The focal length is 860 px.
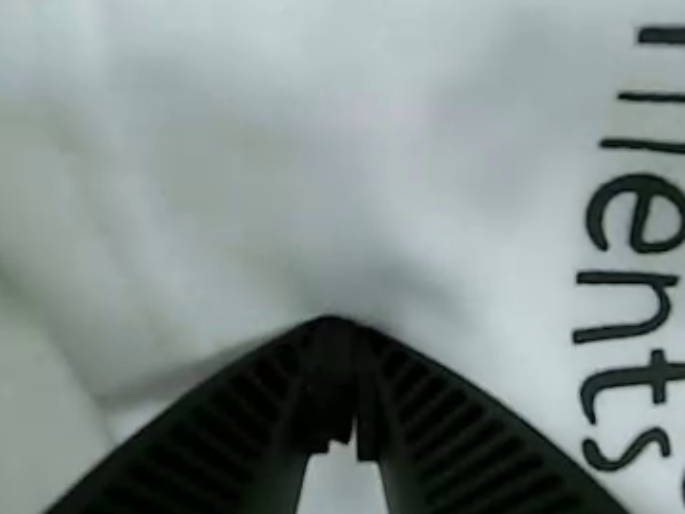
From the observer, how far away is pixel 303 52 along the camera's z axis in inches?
4.22

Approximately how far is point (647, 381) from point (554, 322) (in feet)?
0.064

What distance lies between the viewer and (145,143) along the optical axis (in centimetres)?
11.1

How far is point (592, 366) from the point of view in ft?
0.422

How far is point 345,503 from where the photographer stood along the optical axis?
0.144m

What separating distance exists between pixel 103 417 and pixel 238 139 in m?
0.054

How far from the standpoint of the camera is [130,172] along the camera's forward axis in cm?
11.3

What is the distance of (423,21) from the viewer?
0.346 feet

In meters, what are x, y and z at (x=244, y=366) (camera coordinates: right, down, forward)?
(-0.012, 0.014, 0.111)

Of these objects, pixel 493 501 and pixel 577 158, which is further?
pixel 577 158

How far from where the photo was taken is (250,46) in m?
0.107

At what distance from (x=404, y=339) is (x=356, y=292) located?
1.0cm

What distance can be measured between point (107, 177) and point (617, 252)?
2.83 inches

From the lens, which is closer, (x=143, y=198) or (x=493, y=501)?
(x=493, y=501)

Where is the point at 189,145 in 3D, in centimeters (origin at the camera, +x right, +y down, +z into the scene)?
(-2.0, -1.4, 11.1)

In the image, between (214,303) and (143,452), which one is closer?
(143,452)

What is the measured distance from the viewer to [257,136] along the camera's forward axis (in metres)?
0.110

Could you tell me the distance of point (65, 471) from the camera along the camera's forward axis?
0.139m

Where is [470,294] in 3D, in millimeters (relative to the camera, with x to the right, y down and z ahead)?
(19, 5, 124)

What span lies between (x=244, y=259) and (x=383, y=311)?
2.2 centimetres

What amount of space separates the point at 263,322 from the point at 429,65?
0.045 meters
